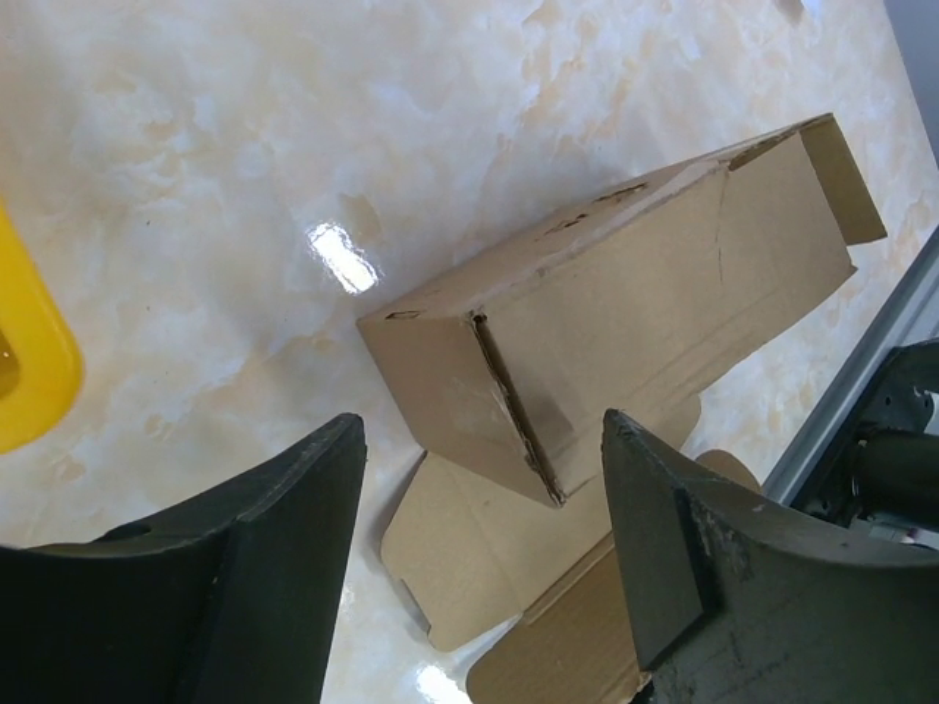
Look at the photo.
Is the end effector positioned to the left of the box at (621, 304)? -> Yes
hand left of the yellow tray at (40, 360)? -> No
